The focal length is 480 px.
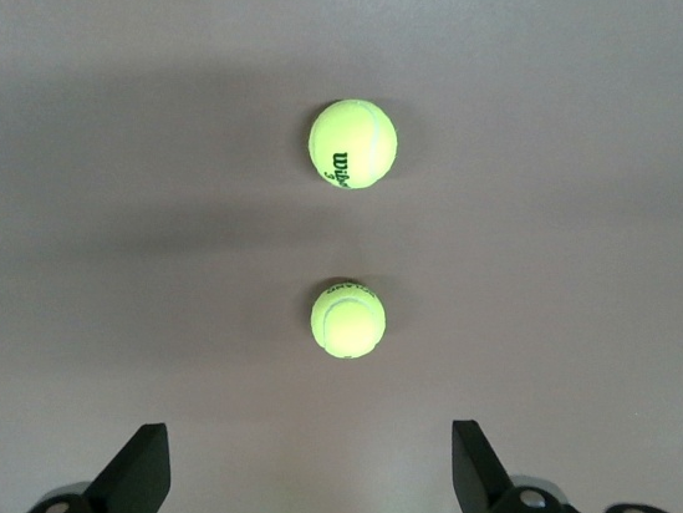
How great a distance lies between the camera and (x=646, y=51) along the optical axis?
14.99 inches

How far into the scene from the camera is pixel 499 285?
464 mm

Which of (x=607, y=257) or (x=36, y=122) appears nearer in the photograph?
(x=36, y=122)

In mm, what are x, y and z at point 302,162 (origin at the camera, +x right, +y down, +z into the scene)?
(-33, -79, 407)

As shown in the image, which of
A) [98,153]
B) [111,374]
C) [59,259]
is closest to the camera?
[98,153]

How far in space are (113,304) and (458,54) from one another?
37.7cm

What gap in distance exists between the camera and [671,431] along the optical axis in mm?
556

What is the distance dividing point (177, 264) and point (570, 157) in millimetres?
361

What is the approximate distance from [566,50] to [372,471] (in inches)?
18.64

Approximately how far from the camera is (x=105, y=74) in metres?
0.370

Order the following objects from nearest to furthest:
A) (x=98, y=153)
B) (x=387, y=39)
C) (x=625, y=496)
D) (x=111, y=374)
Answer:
(x=387, y=39), (x=98, y=153), (x=111, y=374), (x=625, y=496)

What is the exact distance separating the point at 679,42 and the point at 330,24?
0.915 ft

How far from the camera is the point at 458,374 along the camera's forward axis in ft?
1.660

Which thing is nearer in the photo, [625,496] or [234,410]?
[234,410]

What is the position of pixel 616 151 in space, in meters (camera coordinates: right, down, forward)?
(0.238, -0.091, 0.413)

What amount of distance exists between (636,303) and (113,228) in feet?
1.656

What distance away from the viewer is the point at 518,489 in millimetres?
109

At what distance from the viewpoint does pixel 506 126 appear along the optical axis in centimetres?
40.1

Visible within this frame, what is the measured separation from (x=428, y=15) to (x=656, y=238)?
0.298 m

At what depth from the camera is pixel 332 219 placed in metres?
0.429

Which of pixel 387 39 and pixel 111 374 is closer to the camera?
pixel 387 39

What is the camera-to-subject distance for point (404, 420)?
529mm

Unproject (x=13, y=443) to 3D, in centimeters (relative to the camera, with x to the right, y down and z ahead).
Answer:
(-35.5, 20.3, 51.7)
